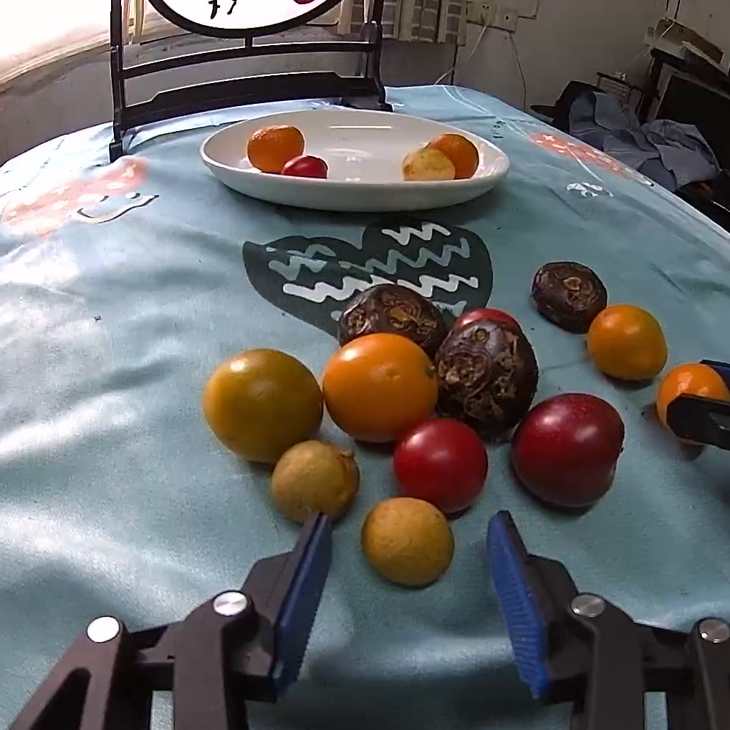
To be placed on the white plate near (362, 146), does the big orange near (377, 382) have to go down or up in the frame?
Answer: up
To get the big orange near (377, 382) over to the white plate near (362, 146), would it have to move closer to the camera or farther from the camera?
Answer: farther
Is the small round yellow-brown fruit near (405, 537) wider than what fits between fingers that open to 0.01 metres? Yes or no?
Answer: yes
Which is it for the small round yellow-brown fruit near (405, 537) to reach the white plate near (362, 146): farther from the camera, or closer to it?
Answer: farther
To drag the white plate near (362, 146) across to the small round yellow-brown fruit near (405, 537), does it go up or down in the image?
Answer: down
